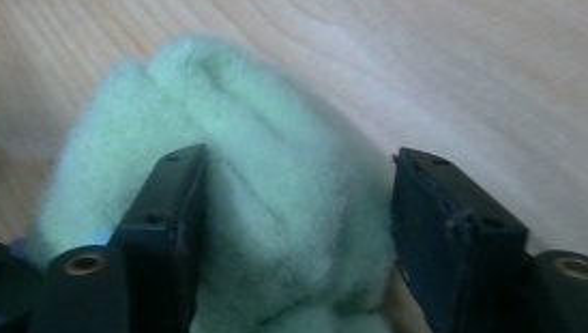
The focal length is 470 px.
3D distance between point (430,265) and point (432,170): 1.8cm
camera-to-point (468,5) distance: 14.1cm
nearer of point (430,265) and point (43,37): point (430,265)
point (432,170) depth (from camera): 8.9cm
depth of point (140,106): 9.7cm
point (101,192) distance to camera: 9.3cm
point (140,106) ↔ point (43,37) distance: 9.8cm
